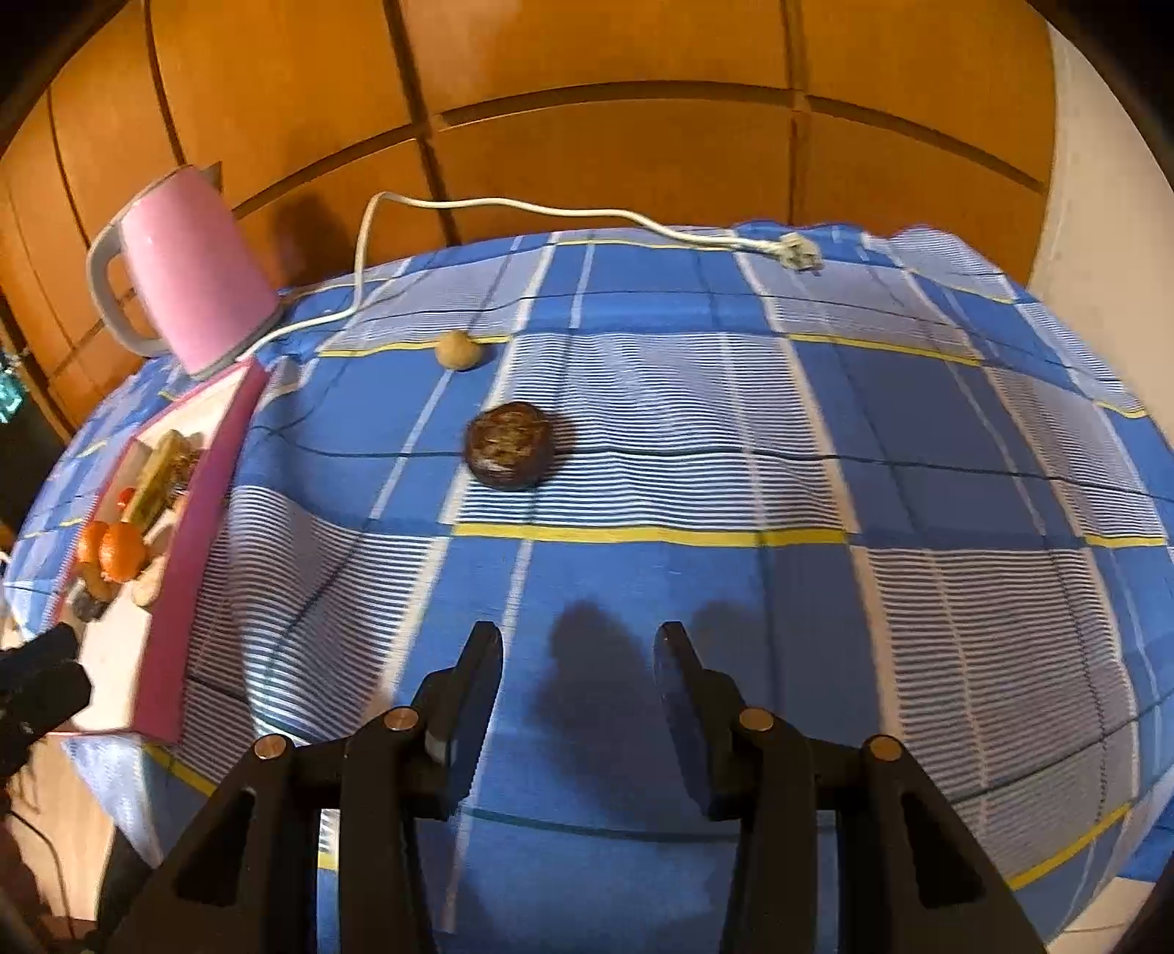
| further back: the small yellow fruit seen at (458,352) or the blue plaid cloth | the small yellow fruit |
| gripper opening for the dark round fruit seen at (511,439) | 0.039 m |
